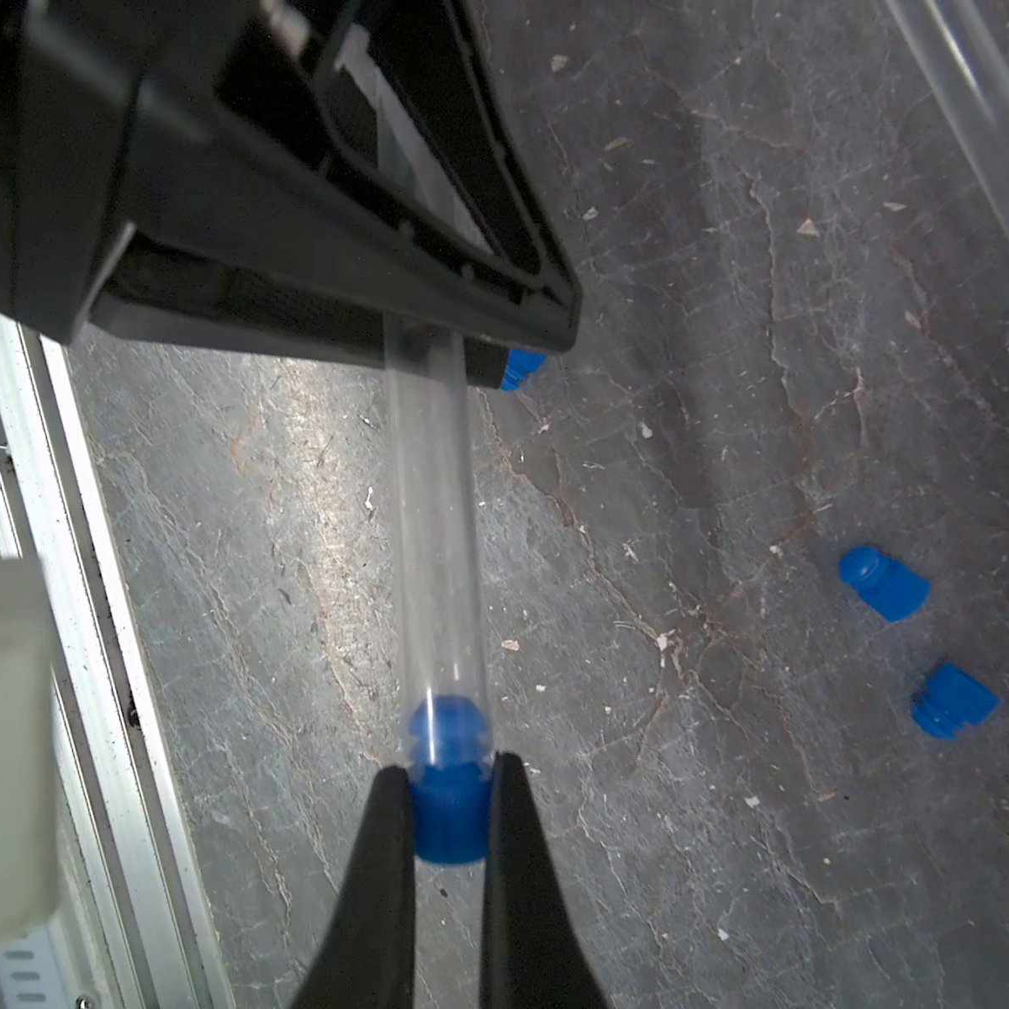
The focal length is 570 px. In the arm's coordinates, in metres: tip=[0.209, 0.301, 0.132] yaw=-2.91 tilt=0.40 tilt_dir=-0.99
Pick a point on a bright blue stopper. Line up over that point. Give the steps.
Bright blue stopper: pixel (451, 821)
Going straight down, the gripper lands at: (437, 811)
Error right in the picture ~ 0.003 m
Error up in the picture ~ 0.005 m
Picture right, in the arm's axes = (cos(yaw), sin(yaw)) = (cos(-2.91), sin(-2.91)) = (-0.973, -0.230)
Picture up, in the arm's axes = (-sin(yaw), cos(yaw)) = (0.230, -0.973)
Move = error right * picture right + error up * picture up = 0.003 * (-0.973, -0.230) + 0.005 * (0.230, -0.973) = (-0.002, -0.006) m
New position = tip + move = (0.209, 0.301) + (-0.002, -0.006) = (0.207, 0.295) m
Distance to move = sqrt((-0.002)**2 + (-0.006)**2) = 0.006 m
Lined up already (within 0.02 m)? 0.006 < 0.02, so yes
